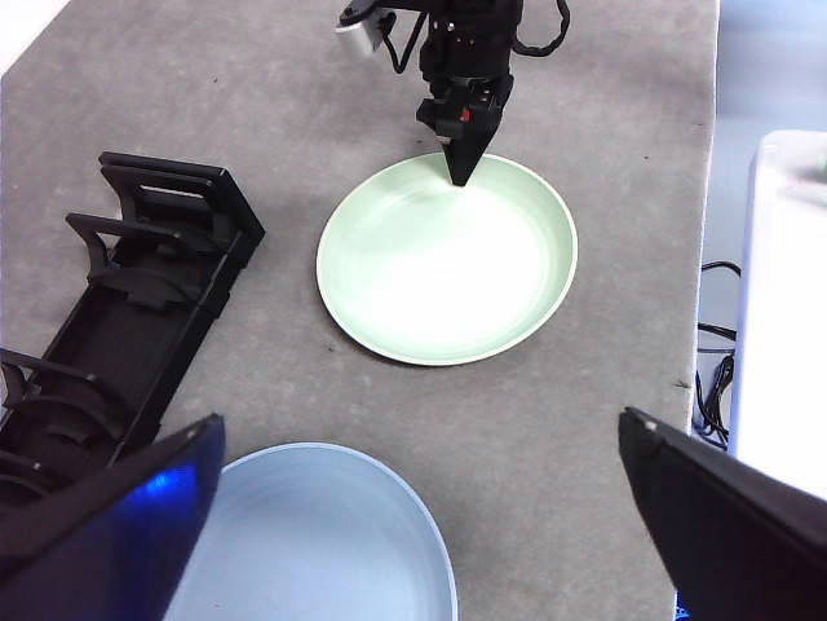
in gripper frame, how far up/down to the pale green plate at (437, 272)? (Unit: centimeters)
The TCP, moving up or down in gripper coordinates to center on the pale green plate at (437, 272), needs to go 6.2 cm down.
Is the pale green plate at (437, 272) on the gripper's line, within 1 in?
Nope
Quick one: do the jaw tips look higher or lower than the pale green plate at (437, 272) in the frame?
The jaw tips are lower in the frame.
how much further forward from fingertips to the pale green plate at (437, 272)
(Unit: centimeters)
Only counting the approach direction, the pale green plate at (437, 272) is forward of the fingertip plane by 33.1 cm.
